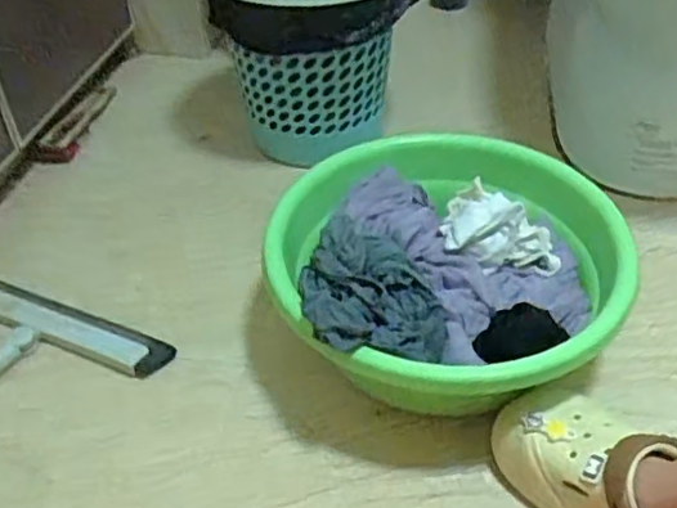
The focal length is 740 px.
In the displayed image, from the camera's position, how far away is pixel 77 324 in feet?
2.675

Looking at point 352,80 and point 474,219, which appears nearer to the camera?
point 474,219

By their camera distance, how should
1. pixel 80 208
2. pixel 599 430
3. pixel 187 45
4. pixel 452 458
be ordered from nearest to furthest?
pixel 599 430 → pixel 452 458 → pixel 80 208 → pixel 187 45

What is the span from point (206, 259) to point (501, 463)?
431 mm

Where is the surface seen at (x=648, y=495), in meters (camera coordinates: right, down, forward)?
(0.237, 0.186, 0.550)

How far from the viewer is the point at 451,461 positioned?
0.694m

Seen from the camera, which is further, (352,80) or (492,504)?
(352,80)

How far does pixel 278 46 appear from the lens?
2.869ft

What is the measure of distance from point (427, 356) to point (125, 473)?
11.75 inches

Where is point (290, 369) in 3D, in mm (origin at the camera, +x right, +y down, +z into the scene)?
(-49, 119, 765)

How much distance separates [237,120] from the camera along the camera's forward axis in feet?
3.351

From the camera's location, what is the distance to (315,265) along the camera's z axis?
679mm

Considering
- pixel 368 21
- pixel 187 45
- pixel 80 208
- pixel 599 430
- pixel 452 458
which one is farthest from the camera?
pixel 187 45

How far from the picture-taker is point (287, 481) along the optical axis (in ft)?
2.217

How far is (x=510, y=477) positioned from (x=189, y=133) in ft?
2.086

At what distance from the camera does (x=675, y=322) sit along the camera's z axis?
80.2cm

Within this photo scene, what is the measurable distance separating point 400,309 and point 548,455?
181 millimetres

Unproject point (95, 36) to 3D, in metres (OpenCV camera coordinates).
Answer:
(-0.366, -0.330, 1.148)

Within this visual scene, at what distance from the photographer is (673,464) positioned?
22.01 inches

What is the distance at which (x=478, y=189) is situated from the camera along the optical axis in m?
0.715

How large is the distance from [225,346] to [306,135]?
1.043 ft

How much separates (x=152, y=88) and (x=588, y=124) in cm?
74.9
